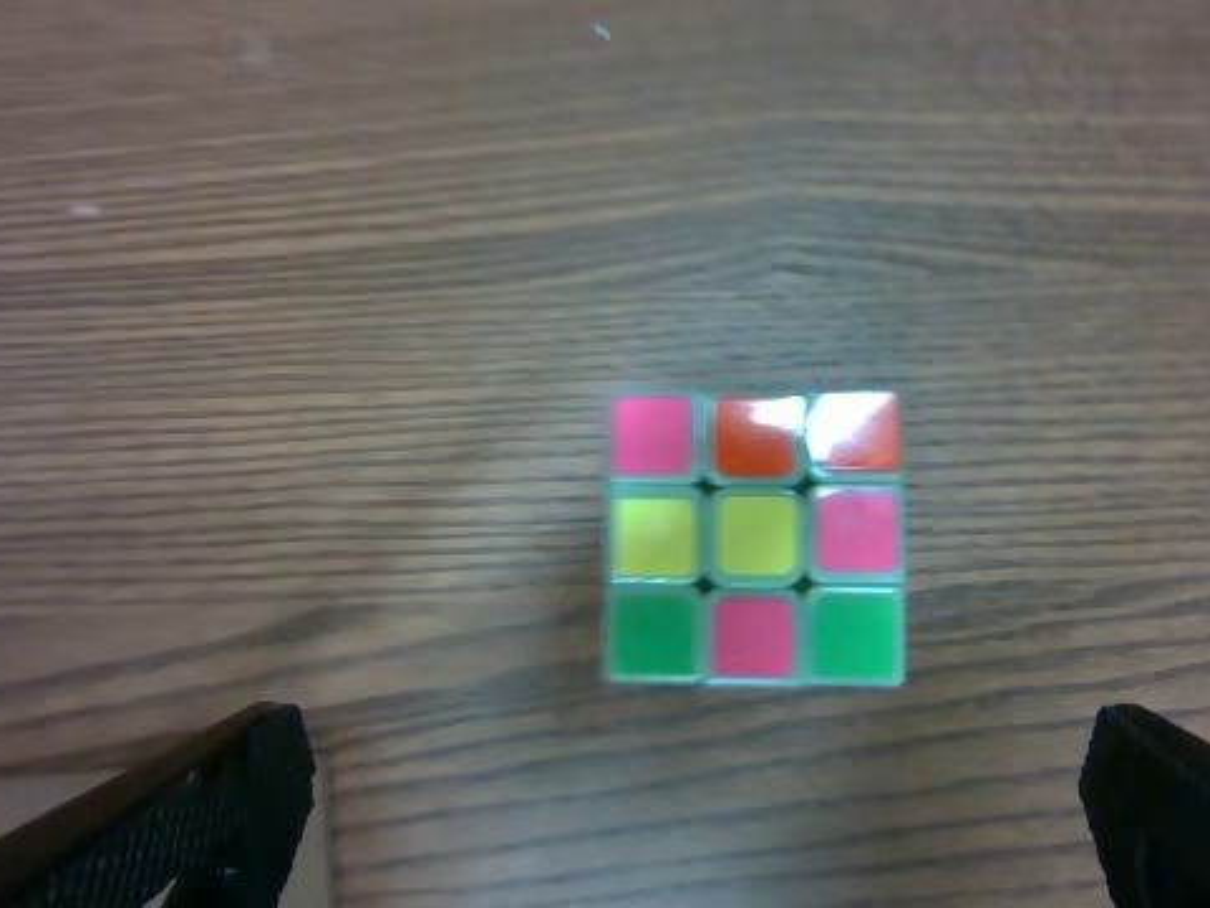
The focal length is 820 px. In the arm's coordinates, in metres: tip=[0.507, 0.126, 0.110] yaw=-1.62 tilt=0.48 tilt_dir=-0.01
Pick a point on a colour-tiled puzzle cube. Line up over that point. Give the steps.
Colour-tiled puzzle cube: at (754, 513)
Where the gripper would land: (690, 654)
Gap right in the image: about 0.012 m
Gap up in the image: about 0.027 m
Image right, in the arm's axes = (cos(yaw), sin(yaw)) = (cos(-1.62), sin(-1.62)) = (-0.049, -0.999)
Image up, in the arm's axes = (-sin(yaw), cos(yaw)) = (0.999, -0.049)
Move = gap right * image right + gap up * image up = 0.012 * (-0.049, -0.999) + 0.027 * (0.999, -0.049) = (0.026, -0.013) m
Goal = tip + move = (0.507, 0.126) + (0.026, -0.013) = (0.533, 0.113) m
Distance to move = sqrt(0.026^2 + (-0.013)^2) = 0.029 m
Lined up before the move (within 0.02 m)? 0.029 >= 0.02, so no
